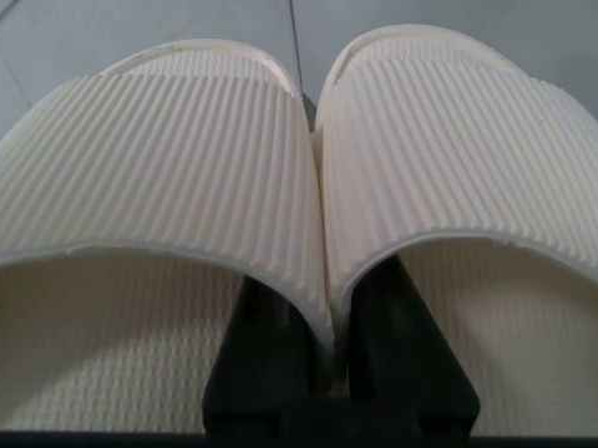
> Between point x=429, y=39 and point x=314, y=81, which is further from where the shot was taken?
point x=314, y=81
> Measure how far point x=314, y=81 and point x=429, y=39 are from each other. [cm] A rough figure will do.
44
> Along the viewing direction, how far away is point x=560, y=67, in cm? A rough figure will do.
37
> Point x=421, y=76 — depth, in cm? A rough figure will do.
13
